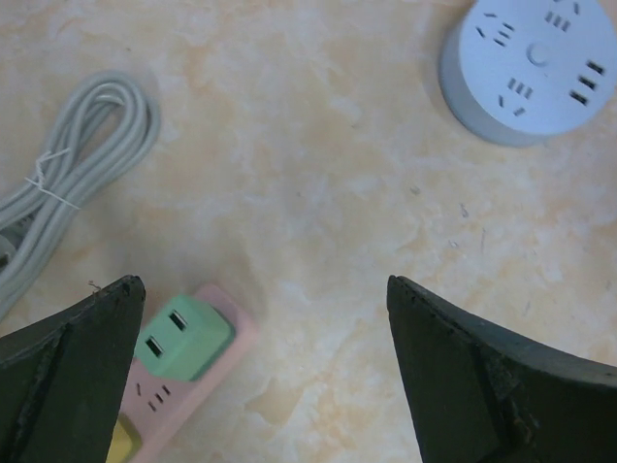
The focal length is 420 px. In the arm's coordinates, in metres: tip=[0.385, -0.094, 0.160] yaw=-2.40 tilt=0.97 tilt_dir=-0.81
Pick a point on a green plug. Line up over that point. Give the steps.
Green plug: pixel (186, 335)
Going straight down, the gripper lands at: (269, 282)
Error right in the picture ≈ -0.041 m
Error up in the picture ≈ -0.025 m
Picture right, in the arm's axes = (cos(yaw), sin(yaw)) = (cos(-2.40), sin(-2.40)) = (-0.737, -0.675)
Picture up, in the arm's axes = (-sin(yaw), cos(yaw)) = (0.675, -0.737)
Move = error right · picture right + error up · picture up = -0.041 · (-0.737, -0.675) + (-0.025) · (0.675, -0.737) = (0.013, 0.046) m
Target = tip + move = (0.385, -0.094) + (0.013, 0.046) = (0.398, -0.048) m
Length of the move = √(0.013² + 0.046²) = 0.048 m
Lined up already (within 0.02 m)? 0.048 ≥ 0.02, so no
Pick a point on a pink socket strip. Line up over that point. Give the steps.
Pink socket strip: pixel (161, 400)
Going straight down, the gripper lands at: (269, 282)
Error right in the picture ≈ -0.065 m
Error up in the picture ≈ -0.071 m
Picture right, in the arm's axes = (cos(yaw), sin(yaw)) = (cos(-2.40), sin(-2.40)) = (-0.737, -0.675)
Picture up, in the arm's axes = (-sin(yaw), cos(yaw)) = (0.675, -0.737)
Move = error right · picture right + error up · picture up = -0.065 · (-0.737, -0.675) + (-0.071) · (0.675, -0.737) = (0.000, 0.096) m
Target = tip + move = (0.385, -0.094) + (0.000, 0.096) = (0.385, 0.002) m
Length of the move = √(0.000² + 0.096²) = 0.096 m
Lined up already (within 0.02 m)? 0.096 ≥ 0.02, so no
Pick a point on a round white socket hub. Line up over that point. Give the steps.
Round white socket hub: pixel (530, 60)
Going straight down, the gripper lands at: (269, 282)
Error right in the picture ≈ 0.172 m
Error up in the picture ≈ 0.145 m
Picture right, in the arm's axes = (cos(yaw), sin(yaw)) = (cos(-2.40), sin(-2.40)) = (-0.737, -0.675)
Picture up, in the arm's axes = (-sin(yaw), cos(yaw)) = (0.675, -0.737)
Move = error right · picture right + error up · picture up = 0.172 · (-0.737, -0.675) + 0.145 · (0.675, -0.737) = (-0.029, -0.223) m
Target = tip + move = (0.385, -0.094) + (-0.029, -0.223) = (0.356, -0.317) m
Length of the move = √((-0.029)² + (-0.223)²) = 0.225 m
Lined up already (within 0.02 m)? 0.225 ≥ 0.02, so no
